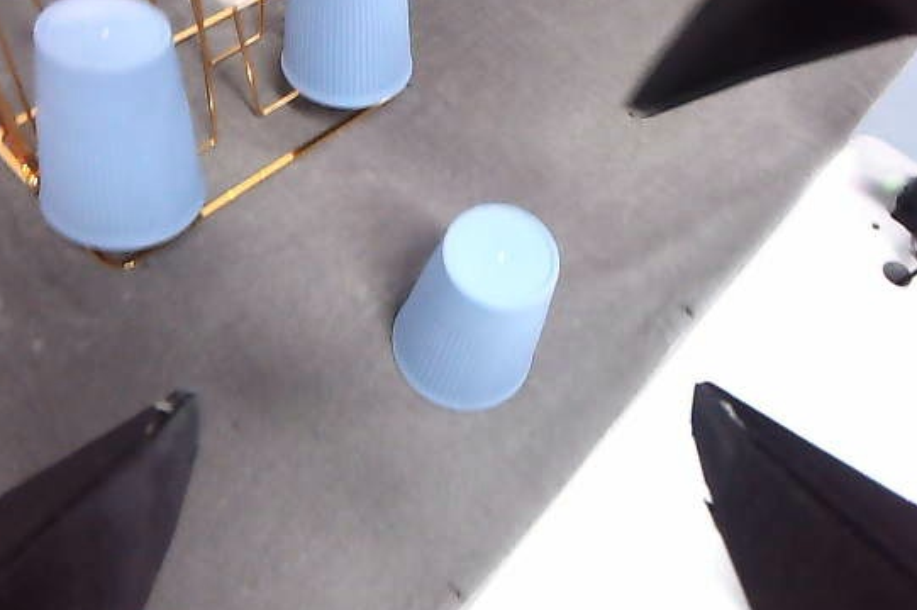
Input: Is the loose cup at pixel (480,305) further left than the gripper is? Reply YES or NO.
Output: NO
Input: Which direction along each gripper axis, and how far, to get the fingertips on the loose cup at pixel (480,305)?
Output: right by 0.5 inches, down by 3.0 inches, forward by 7.5 inches
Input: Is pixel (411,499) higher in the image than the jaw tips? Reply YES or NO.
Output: NO
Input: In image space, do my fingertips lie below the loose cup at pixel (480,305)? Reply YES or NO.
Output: YES
